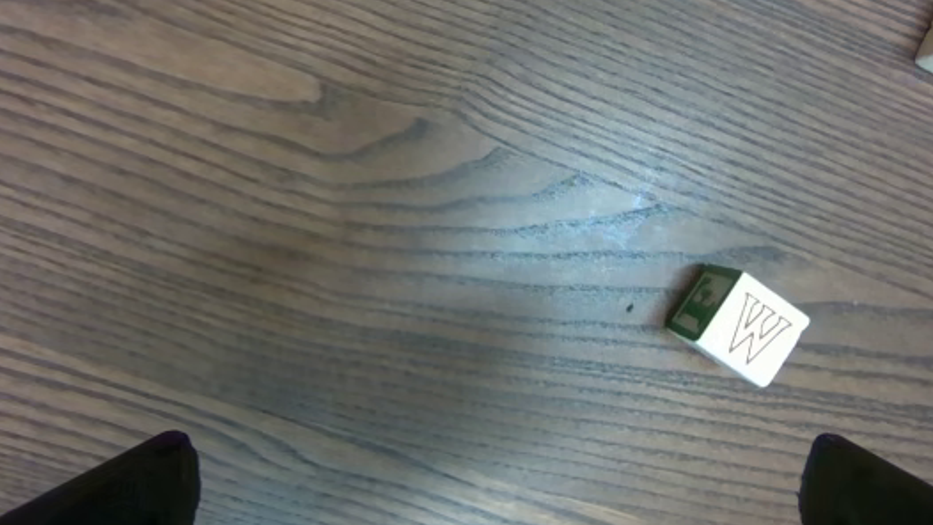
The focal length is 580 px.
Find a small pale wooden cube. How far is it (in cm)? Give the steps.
Position in the image: (744, 325)
Edge pixels: (715, 358), (762, 285)
Apparent size = √((762 - 715)² + (358 - 285)²) = 87 px
Physical size ≈ 3.0 cm
Depth = focal length · physical size / apparent size = 580 · 3.0 / 87 = 20.0 cm
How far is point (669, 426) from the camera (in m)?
0.227
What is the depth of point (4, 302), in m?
0.201
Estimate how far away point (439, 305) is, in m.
0.216
